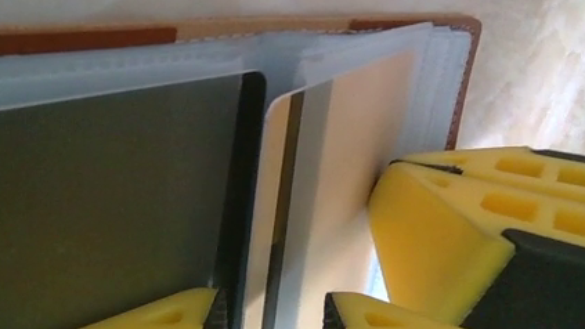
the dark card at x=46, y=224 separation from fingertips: 45 mm
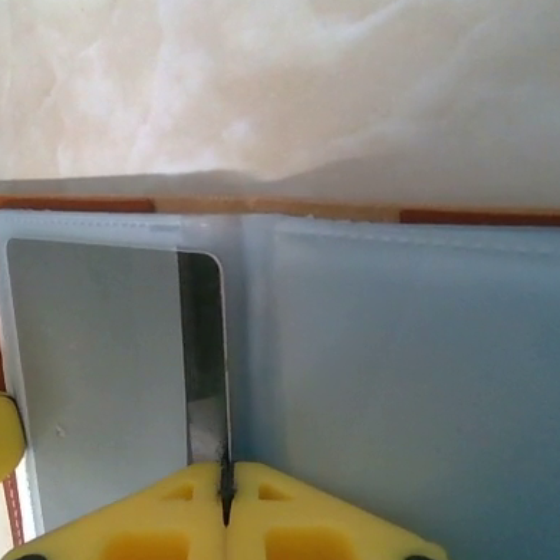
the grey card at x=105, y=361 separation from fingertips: 33 mm
